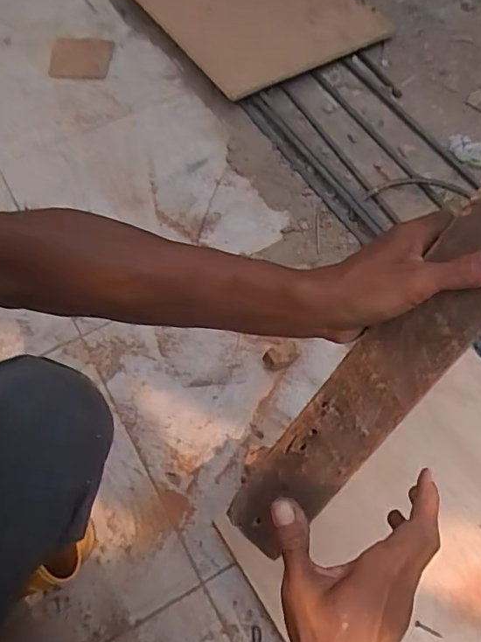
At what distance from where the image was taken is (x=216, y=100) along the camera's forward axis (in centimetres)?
107.7

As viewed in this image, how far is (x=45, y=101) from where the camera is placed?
1.108 meters

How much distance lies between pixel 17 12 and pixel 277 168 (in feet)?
2.608

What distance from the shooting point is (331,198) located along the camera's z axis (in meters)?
0.946

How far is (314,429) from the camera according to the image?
409 millimetres

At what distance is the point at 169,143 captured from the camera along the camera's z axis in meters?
1.041

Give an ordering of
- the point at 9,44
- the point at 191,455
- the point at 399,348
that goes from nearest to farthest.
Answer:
the point at 399,348 < the point at 191,455 < the point at 9,44

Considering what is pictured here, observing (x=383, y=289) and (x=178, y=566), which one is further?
(x=178, y=566)

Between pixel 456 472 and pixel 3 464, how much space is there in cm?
51.3

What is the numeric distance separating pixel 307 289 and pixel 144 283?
113 mm

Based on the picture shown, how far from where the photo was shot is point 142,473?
2.383ft

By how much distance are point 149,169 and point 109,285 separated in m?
0.678

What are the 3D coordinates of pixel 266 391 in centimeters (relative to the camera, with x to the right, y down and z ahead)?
(3.8, 10.3, 77.8)

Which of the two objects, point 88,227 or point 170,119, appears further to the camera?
point 170,119

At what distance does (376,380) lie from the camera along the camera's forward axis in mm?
384

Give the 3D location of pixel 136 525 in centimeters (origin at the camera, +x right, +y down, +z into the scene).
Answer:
(-13.5, 26.7, 69.5)

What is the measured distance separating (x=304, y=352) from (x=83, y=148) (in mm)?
593

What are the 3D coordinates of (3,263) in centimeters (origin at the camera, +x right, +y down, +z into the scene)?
(-15.9, -3.8, 37.2)

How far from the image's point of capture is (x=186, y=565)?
66.8 cm

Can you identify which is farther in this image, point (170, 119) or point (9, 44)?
point (9, 44)

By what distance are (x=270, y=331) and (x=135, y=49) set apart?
3.482 feet

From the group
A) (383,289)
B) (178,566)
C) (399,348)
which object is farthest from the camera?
(178,566)

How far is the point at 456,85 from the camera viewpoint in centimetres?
110.1
